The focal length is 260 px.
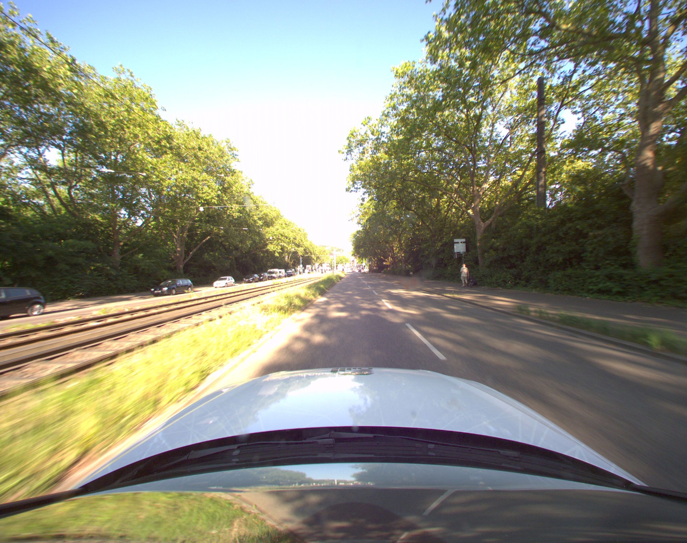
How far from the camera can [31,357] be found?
4553mm

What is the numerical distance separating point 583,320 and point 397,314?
4.69m

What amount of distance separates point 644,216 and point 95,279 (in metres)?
34.9

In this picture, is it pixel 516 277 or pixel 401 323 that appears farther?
pixel 516 277

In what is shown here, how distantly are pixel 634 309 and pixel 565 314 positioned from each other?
10.0 ft

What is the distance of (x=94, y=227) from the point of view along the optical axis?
21826 millimetres

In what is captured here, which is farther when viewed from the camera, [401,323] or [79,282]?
[79,282]

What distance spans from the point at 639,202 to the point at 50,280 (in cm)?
3377

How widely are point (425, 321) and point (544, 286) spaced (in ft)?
33.0

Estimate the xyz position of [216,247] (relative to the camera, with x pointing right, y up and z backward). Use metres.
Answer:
(-22.16, 3.71, -43.38)

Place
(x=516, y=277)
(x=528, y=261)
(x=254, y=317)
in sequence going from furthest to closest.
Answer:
(x=516, y=277) → (x=528, y=261) → (x=254, y=317)

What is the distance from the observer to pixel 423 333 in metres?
6.15

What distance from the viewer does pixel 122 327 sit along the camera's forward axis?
23.1ft

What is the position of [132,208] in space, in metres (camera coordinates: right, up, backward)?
(-19.27, 5.40, -22.97)

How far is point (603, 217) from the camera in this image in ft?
34.4

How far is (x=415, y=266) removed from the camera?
176 feet

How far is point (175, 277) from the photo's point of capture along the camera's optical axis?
32.7m

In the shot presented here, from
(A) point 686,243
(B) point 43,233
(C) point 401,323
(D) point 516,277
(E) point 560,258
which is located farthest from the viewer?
(B) point 43,233

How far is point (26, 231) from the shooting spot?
18.0 metres

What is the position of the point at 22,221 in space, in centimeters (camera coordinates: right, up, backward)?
(-2293, 335, -1811)

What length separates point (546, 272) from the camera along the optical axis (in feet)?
44.4

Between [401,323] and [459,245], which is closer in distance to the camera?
[401,323]

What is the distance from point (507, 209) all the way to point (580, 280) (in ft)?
38.2
